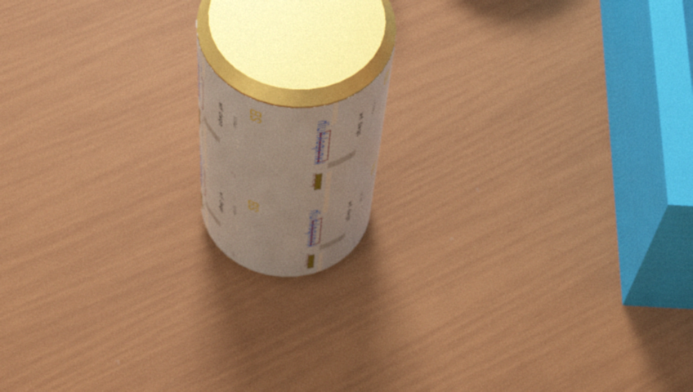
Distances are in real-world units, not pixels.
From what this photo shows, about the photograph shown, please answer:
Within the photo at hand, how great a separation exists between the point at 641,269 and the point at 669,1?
0.102m

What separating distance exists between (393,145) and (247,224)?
0.301 ft

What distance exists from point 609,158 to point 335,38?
0.174m

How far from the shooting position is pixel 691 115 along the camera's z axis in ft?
1.871

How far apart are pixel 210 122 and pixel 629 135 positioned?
0.566ft

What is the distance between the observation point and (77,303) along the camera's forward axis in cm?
59.9

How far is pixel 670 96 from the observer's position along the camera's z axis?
0.574 metres

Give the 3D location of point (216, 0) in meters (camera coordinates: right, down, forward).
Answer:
(-0.043, -0.064, 0.524)

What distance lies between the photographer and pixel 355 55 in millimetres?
516

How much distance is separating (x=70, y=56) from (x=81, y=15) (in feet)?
0.072

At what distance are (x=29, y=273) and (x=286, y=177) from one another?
12.1cm

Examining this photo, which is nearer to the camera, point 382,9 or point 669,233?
point 382,9

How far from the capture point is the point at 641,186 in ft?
1.941

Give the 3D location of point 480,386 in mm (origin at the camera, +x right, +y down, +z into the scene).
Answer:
(50, 71, 592)

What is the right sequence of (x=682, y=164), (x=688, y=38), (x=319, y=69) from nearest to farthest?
(x=319, y=69) < (x=682, y=164) < (x=688, y=38)

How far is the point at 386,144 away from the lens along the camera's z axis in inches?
25.42

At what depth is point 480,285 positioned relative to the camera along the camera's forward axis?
0.614 m

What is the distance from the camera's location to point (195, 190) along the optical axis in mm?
628

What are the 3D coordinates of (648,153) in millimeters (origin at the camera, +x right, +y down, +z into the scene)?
(111, -16, 584)

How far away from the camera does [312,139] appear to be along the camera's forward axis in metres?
0.526

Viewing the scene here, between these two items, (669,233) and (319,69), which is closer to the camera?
(319,69)

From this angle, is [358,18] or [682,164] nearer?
[358,18]

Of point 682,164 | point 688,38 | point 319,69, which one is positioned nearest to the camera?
point 319,69
